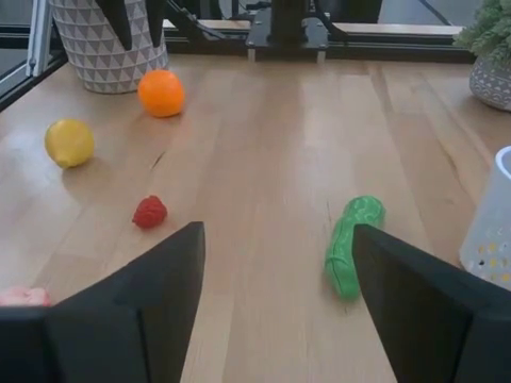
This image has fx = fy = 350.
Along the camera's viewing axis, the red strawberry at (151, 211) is 27.2 cm out.
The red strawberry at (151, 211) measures 2.7 cm across.
